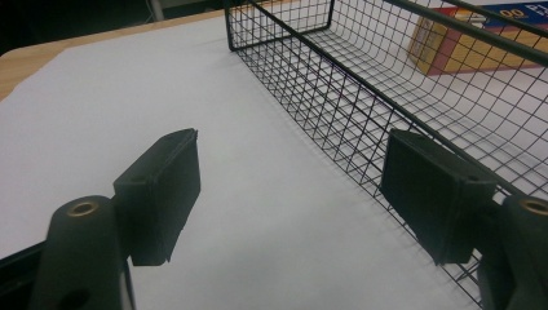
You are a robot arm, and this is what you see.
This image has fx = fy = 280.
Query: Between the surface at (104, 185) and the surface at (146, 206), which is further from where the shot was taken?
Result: The surface at (104, 185)
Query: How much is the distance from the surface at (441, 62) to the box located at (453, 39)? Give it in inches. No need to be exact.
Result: 1 in
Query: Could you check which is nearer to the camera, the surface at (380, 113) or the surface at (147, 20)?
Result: The surface at (380, 113)
